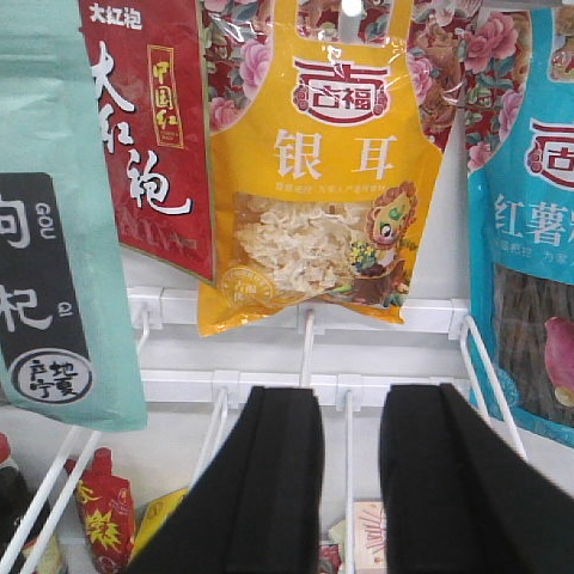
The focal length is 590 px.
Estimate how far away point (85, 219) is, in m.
0.216
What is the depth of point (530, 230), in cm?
44.4
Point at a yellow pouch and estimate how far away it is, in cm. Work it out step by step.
Pixel: (325, 168)
Edge pixels: (212, 160), (435, 177)
Span in the image = √((435 - 212)² + (177 - 160)²) = 224 px
True span ≈ 16.9 cm
Distance from the camera = focal length · true span / span in the image = 590 · 16.9 / 224 = 44.5 cm
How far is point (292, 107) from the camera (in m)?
0.391
